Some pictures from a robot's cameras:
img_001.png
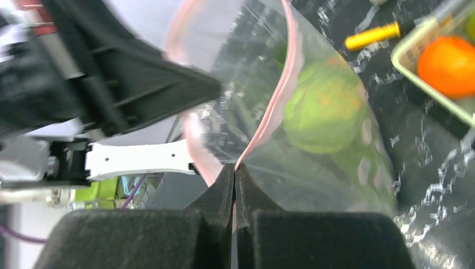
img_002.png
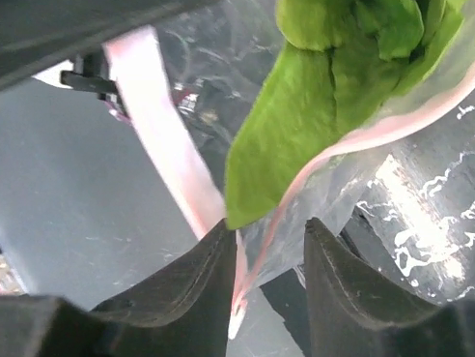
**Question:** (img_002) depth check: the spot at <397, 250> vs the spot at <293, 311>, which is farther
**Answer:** the spot at <293, 311>

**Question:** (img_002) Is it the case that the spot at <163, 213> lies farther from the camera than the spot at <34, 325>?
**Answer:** yep

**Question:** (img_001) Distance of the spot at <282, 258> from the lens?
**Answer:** around 0.030 m

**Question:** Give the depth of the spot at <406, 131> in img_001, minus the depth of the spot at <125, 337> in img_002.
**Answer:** 0.316 m

